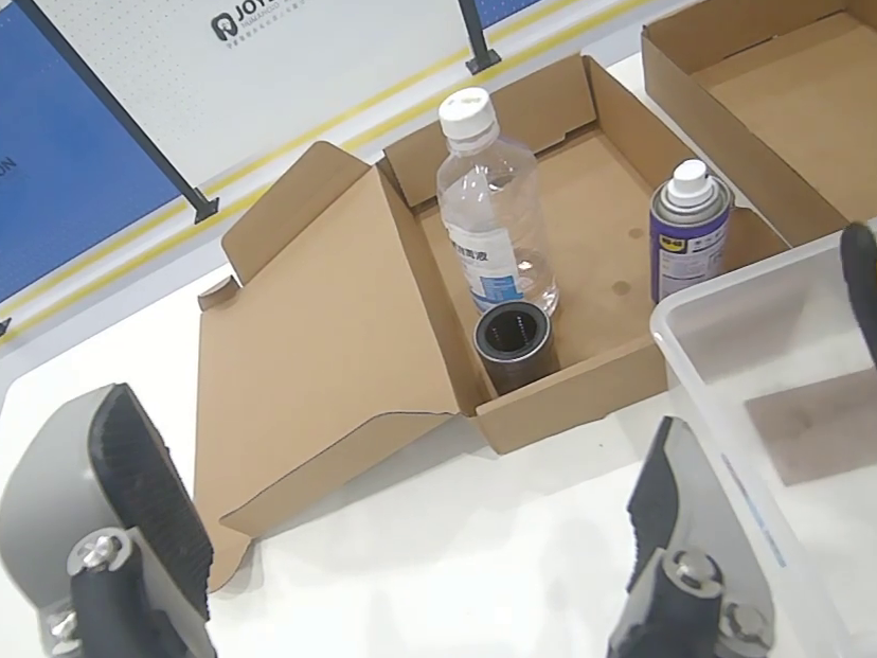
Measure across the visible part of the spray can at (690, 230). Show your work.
Actual span: about 4.4 cm
Edge pixels: (649, 230), (728, 230)
Apparent span = 728 - 649 = 79 px
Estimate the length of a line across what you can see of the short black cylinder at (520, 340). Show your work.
Actual span: about 4.9 cm
Edge pixels: (481, 360), (552, 326)
Apparent span = sqrt((552 - 481)^2 + (360 - 326)^2) = 79 px
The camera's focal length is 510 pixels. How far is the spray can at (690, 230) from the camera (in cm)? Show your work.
Distance = focal length * actual span / apparent span = 510 * 4.4 / 79 = 28.4 cm
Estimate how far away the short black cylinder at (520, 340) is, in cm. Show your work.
Distance = focal length * actual span / apparent span = 510 * 4.9 / 79 = 31.6 cm
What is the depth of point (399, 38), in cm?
213.0
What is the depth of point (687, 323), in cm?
27.8
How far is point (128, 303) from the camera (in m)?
2.430
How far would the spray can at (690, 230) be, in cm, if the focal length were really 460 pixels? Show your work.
Distance = focal length * actual span / apparent span = 460 * 4.4 / 79 = 25.6 cm
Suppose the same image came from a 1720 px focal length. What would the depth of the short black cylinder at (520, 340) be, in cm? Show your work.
Distance = focal length * actual span / apparent span = 1720 * 4.9 / 79 = 106.7 cm
